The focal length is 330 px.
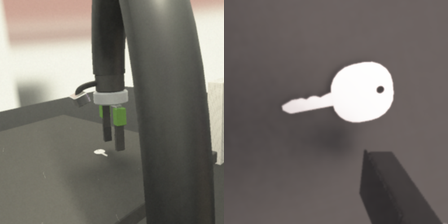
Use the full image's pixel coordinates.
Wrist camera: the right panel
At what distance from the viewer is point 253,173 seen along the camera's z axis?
0.159 metres

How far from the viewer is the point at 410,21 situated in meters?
0.146

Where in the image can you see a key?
(352, 93)

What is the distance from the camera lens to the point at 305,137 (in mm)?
157

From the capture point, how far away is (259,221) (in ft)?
0.556

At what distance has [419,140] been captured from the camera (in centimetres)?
16.6
